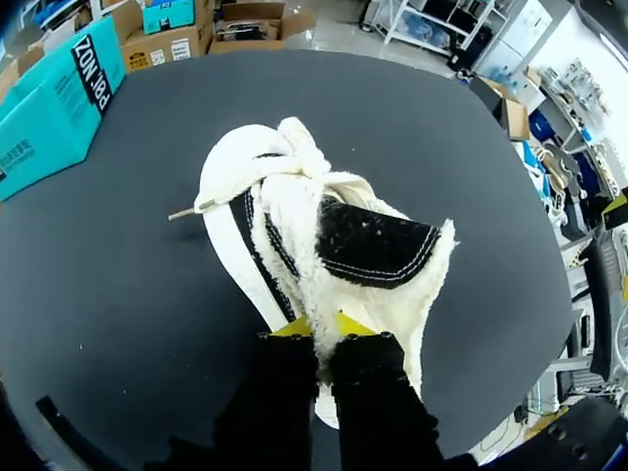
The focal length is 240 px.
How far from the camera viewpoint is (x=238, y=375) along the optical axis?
170 mm

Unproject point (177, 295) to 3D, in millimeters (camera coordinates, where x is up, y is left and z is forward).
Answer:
(-54, 122, 184)

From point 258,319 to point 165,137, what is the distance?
0.24 meters

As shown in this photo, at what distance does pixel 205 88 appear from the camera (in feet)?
0.92

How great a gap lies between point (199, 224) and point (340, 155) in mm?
174

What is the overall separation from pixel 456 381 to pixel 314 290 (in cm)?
22.5

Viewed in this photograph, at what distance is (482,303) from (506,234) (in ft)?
0.43

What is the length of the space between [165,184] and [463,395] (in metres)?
0.41

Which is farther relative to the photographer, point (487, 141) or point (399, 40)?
point (399, 40)

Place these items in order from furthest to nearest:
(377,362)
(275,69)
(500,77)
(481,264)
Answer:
(500,77) > (275,69) > (481,264) > (377,362)

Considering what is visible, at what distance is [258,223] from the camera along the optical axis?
0.425 ft

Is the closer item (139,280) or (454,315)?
(139,280)

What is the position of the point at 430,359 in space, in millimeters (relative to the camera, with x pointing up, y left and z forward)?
(-129, -117, 198)

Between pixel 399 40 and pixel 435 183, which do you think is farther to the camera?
pixel 399 40

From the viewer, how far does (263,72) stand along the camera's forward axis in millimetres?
312

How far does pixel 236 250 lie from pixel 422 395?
0.22 metres

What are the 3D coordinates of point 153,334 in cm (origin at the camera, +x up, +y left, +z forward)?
(-9.1, 14.6, 16.6)

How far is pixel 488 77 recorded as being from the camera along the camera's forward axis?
2.34 meters

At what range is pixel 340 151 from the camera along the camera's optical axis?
0.27m

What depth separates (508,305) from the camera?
0.23 meters

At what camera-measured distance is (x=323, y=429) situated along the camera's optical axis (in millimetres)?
161

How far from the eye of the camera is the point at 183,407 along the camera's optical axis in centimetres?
14.7

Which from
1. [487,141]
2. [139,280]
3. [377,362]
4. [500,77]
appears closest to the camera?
[377,362]
